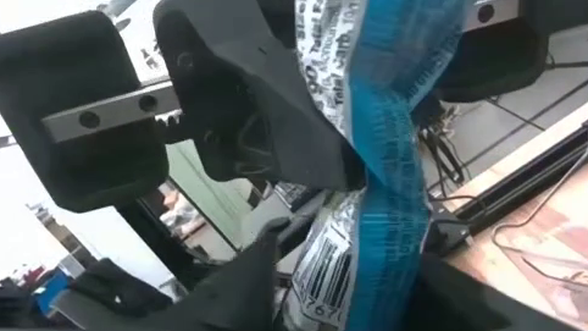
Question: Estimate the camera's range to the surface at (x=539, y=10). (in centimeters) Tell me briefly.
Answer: 14.7 centimeters from the camera.

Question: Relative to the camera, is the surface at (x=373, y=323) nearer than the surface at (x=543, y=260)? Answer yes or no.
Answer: yes

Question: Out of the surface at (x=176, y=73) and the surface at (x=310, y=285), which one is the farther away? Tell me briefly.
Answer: Looks like the surface at (x=176, y=73).

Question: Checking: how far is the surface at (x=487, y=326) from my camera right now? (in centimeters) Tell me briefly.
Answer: Depth: 5.9 centimeters.

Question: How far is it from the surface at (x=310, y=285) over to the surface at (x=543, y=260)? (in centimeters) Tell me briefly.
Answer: Somewhere around 54.0 centimeters.

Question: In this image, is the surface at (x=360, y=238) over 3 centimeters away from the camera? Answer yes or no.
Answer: yes

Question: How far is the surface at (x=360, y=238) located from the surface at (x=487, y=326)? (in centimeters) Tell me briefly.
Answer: Looks like 2.4 centimeters.

